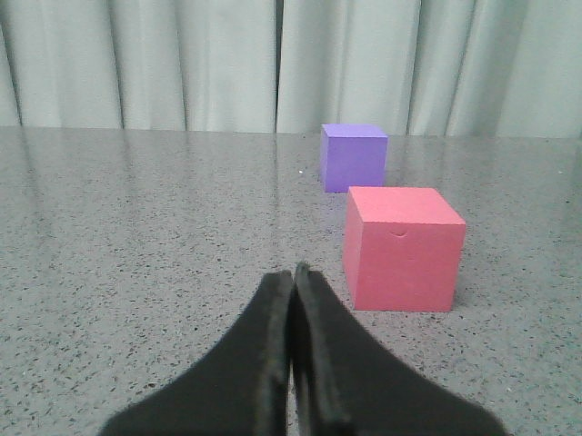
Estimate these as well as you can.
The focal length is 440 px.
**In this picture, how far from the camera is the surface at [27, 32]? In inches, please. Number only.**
25.7

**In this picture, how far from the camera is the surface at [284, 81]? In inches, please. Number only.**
27.0

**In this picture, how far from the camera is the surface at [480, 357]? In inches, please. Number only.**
9.3

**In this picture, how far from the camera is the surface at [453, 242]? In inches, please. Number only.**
10.0

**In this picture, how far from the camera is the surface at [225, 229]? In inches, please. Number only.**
14.7

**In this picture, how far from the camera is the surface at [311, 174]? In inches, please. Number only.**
20.4

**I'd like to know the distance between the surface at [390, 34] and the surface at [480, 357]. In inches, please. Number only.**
20.8

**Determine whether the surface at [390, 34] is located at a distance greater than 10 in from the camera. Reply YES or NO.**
YES

